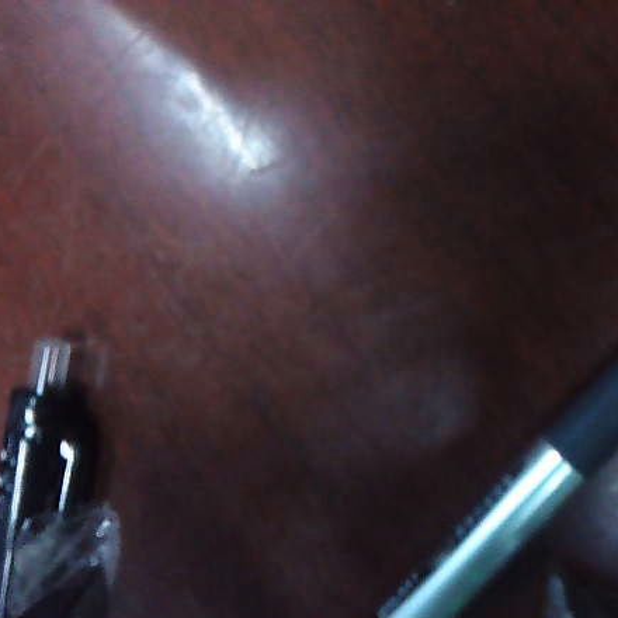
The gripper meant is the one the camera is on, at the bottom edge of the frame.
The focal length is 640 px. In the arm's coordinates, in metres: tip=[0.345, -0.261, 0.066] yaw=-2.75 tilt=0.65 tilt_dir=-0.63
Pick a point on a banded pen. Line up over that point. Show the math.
Banded pen: at (514, 520)
Where the gripper would land: (366, 562)
Error right in the picture ≈ 0.027 m
Error up in the picture ≈ 0.012 m
Picture right, in the arm's axes = (cos(yaw), sin(yaw)) = (cos(-2.75), sin(-2.75)) = (-0.924, -0.382)
Picture up, in the arm's axes = (-sin(yaw), cos(yaw)) = (0.382, -0.924)
Move = error right * picture right + error up * picture up = 0.027 * (-0.924, -0.382) + 0.012 * (0.382, -0.924) = (-0.020, -0.021) m
Target = tip + move = (0.345, -0.261) + (-0.020, -0.021) = (0.325, -0.282) m
Length of the move = sqrt((-0.020)^2 + (-0.021)^2) = 0.029 m
Lined up before moving (within 0.02 m)? 0.029 >= 0.02, so no
